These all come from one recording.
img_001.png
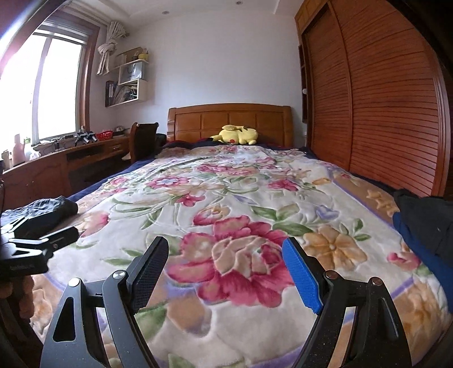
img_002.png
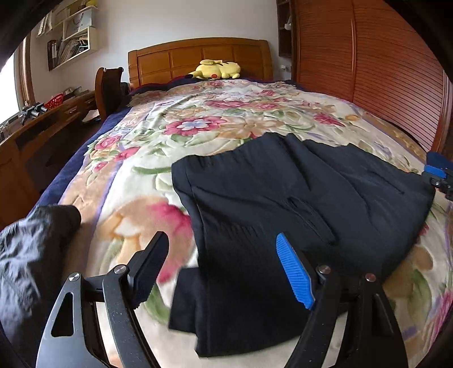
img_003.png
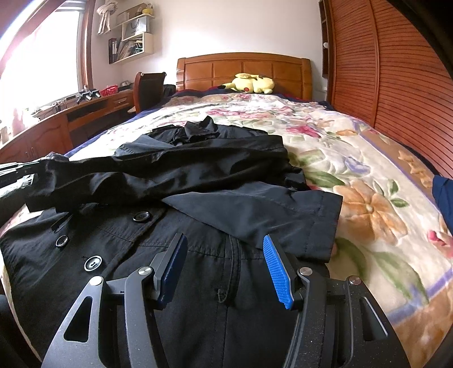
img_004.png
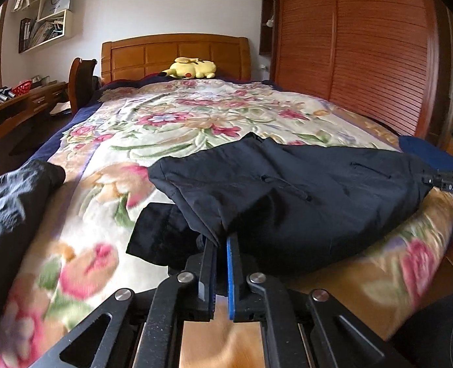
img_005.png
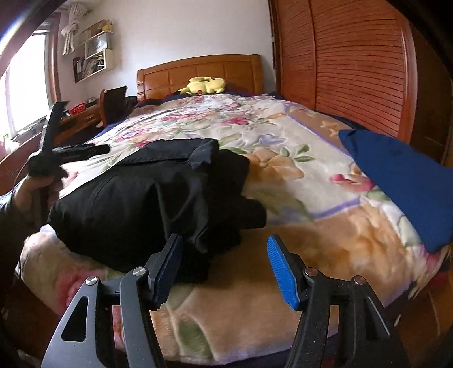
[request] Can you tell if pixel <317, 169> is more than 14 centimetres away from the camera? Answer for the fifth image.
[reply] Yes.
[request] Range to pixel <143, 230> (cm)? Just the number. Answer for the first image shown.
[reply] 35.7
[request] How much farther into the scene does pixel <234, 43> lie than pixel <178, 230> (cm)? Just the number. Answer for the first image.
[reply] 116.1
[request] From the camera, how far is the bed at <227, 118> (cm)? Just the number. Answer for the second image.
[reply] 54.9
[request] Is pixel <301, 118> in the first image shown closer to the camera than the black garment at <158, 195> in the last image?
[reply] No.
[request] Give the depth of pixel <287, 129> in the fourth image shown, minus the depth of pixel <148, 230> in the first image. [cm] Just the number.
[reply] 27.0
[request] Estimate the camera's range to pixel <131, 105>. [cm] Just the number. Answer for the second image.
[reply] 97.3
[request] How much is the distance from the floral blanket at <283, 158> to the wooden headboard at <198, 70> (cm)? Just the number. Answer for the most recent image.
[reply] 174.2
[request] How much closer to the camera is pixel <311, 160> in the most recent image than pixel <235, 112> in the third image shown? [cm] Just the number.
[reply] 55.8
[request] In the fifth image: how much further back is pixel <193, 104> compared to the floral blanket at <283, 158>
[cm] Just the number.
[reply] 101.1
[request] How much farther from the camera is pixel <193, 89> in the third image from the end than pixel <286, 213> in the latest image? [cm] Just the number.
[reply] 137.5
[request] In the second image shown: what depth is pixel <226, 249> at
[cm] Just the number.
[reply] 14.7
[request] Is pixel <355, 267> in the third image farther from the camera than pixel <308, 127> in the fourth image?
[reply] No.
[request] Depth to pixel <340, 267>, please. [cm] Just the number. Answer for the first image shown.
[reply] 22.4
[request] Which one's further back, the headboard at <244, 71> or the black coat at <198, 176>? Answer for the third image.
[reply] headboard
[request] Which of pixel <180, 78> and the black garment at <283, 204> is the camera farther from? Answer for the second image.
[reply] pixel <180, 78>
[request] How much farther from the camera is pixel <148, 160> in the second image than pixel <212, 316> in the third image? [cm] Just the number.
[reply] 26.7
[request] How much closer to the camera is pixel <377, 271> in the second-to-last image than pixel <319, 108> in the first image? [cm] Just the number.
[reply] 104.4
